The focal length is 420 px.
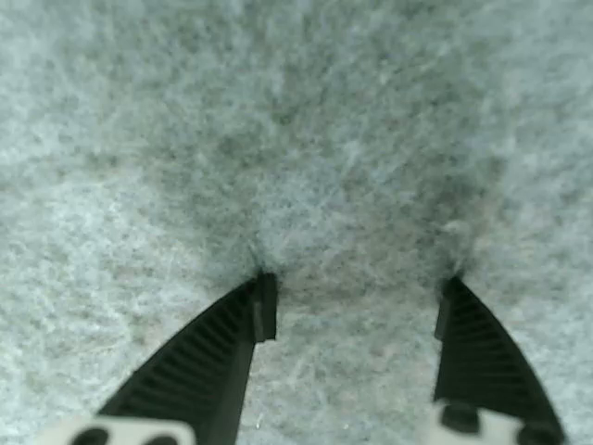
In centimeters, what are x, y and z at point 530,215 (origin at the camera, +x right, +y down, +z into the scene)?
(6.3, -0.2, 11.3)

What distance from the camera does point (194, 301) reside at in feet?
0.436

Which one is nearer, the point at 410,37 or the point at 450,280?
the point at 410,37

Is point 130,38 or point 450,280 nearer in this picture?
point 130,38

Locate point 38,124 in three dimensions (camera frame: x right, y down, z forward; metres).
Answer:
(-0.062, -0.024, 0.102)

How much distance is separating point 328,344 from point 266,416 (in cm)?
4.5

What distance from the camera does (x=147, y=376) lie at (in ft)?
0.282

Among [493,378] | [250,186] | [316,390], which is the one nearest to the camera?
[493,378]

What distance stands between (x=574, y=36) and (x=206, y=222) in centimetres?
9.8

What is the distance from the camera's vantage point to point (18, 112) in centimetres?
10.0

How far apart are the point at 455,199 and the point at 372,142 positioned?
0.028 m

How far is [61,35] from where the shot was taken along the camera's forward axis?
0.092 meters

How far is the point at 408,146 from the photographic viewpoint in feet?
0.341

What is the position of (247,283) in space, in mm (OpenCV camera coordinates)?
(-13, 17, 118)

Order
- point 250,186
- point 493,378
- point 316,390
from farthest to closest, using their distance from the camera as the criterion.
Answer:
point 316,390
point 250,186
point 493,378

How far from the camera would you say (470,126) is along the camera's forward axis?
101 mm

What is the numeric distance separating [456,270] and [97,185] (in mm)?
103

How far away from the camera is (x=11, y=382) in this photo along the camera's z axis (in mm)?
152

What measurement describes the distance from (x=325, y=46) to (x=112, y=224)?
7.4 cm

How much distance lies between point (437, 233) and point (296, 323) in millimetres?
52

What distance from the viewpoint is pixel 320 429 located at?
0.167m

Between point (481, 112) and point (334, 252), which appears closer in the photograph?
point (481, 112)

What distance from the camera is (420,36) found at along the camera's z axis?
90 millimetres
